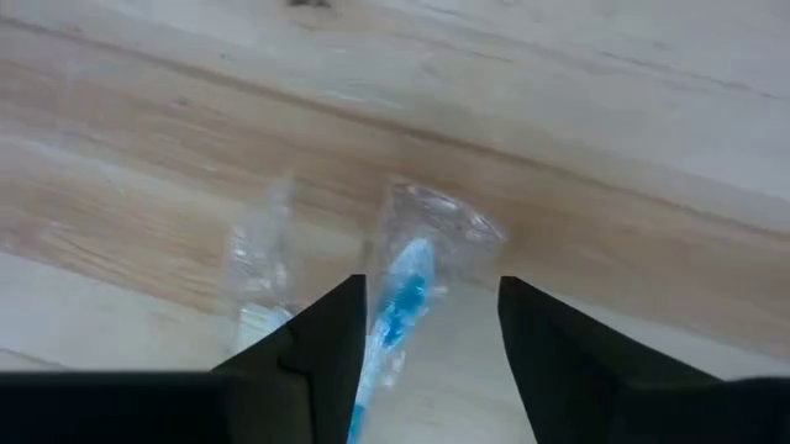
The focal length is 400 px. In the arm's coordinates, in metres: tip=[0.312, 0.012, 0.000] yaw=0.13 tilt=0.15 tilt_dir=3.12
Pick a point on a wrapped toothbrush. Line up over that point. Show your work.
Wrapped toothbrush: at (404, 286)
Going straight down, the gripper lands at: (436, 267)
Offset right in the image ≈ -0.009 m
Offset up in the image ≈ -0.008 m
Image right, in the arm's axes = (cos(yaw), sin(yaw)) = (cos(0.13), sin(0.13)) = (0.992, 0.130)
Image up, in the arm's axes = (-sin(yaw), cos(yaw)) = (-0.130, 0.992)
Move = offset right × image right + offset up × image up = -0.009 × (0.992, 0.130) + (-0.008) × (-0.130, 0.992) = (-0.008, -0.009) m
Goal = tip + move = (0.312, 0.012) + (-0.008, -0.009) = (0.304, 0.003) m
Distance to move = √((-0.008)² + (-0.009)²) = 0.012 m
Lined up before moving (within 0.02 m)? 0.012 < 0.02, so yes
